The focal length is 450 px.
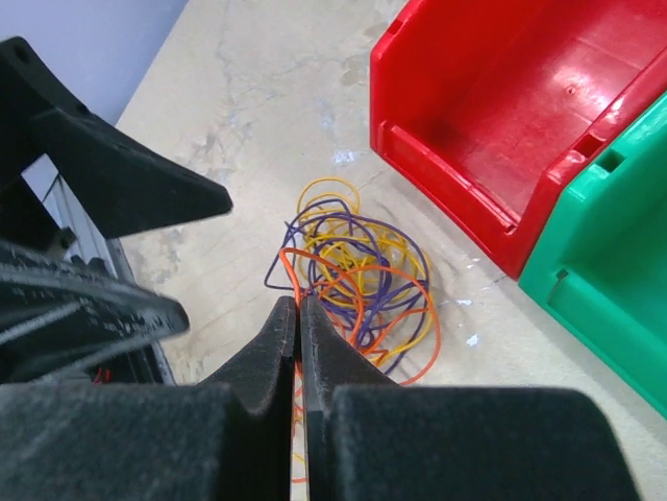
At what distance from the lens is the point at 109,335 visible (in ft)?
0.497

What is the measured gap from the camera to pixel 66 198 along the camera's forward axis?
23.54 inches

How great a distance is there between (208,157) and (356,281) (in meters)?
0.219

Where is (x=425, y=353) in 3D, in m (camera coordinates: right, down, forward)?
(0.054, 0.061, 0.271)

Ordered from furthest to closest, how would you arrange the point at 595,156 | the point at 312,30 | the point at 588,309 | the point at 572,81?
the point at 312,30 > the point at 572,81 > the point at 588,309 > the point at 595,156

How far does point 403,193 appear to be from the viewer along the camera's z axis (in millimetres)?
299

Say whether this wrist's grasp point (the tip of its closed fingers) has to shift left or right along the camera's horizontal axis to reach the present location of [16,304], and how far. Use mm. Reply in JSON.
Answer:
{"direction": "left", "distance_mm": 93}

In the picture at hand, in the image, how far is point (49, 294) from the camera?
0.460 ft

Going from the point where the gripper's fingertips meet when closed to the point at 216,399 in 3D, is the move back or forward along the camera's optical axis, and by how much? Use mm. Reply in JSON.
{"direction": "back", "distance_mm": 116}

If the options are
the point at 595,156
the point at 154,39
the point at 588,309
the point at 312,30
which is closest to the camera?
the point at 595,156

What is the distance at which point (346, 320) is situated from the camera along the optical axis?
0.976 ft

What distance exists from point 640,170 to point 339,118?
218 millimetres

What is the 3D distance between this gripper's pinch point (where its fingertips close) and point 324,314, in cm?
2.6

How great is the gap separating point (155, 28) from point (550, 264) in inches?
21.89

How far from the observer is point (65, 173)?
0.685 feet

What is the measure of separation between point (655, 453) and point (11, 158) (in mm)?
309

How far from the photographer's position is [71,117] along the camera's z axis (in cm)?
19.5

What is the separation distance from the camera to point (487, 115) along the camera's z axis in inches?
10.77

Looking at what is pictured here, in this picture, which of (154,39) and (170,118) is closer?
(170,118)

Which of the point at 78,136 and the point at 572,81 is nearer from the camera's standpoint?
the point at 78,136

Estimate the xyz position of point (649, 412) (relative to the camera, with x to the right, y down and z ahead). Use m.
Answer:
(0.140, 0.072, 0.207)

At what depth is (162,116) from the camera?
493 millimetres

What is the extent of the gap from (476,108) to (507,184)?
0.172 feet

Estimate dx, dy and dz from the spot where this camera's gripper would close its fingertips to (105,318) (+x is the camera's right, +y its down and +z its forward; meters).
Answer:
(-0.065, 0.005, -0.002)

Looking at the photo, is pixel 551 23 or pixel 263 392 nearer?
pixel 263 392

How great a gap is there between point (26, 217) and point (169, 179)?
71 mm

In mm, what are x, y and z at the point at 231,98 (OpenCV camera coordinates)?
(-97, -143, 424)
